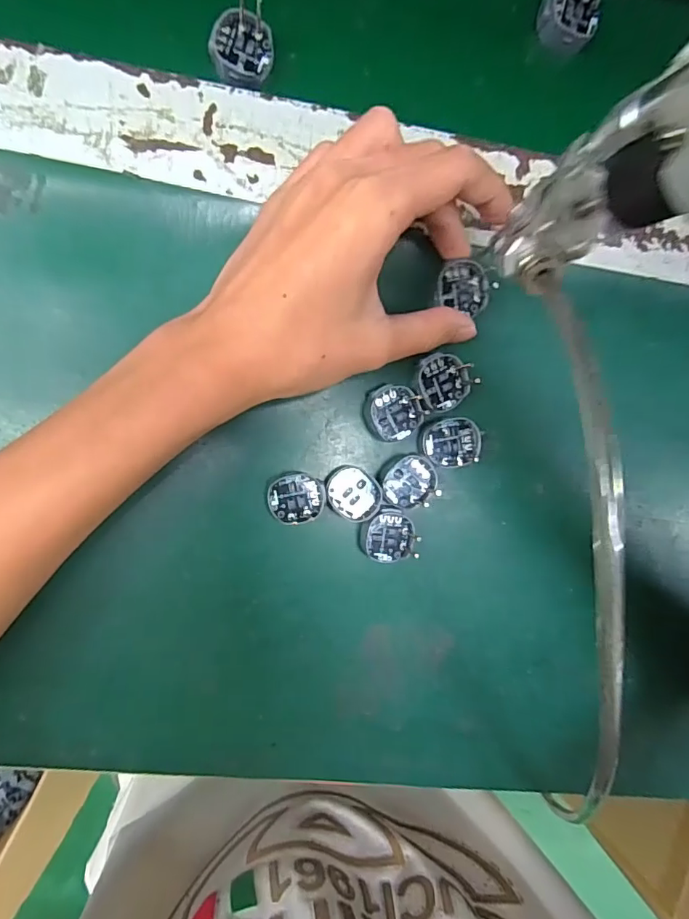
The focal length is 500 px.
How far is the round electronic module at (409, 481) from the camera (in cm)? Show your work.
Edge pixels: (379, 481), (438, 481)
Real size: about 3.1 cm
Size in the image = 438 - 379 = 59 px
Depth = focal length * real size / size in the image = 500 * 3.1 / 59 = 26.3 cm
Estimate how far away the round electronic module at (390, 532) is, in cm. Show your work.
Edge pixels: (359, 539), (421, 539)
Real size: about 3.2 cm
Size in the image = 421 - 359 = 62 px
Depth = focal length * real size / size in the image = 500 * 3.2 / 62 = 25.8 cm
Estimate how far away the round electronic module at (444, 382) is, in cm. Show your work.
Edge pixels: (416, 381), (480, 381)
Real size: about 3.2 cm
Size in the image = 480 - 416 = 64 px
Depth = focal length * real size / size in the image = 500 * 3.2 / 64 = 25.0 cm
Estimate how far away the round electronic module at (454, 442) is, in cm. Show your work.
Edge pixels: (418, 442), (482, 442)
Real size: about 3.3 cm
Size in the image = 482 - 418 = 64 px
Depth = focal length * real size / size in the image = 500 * 3.3 / 64 = 25.8 cm
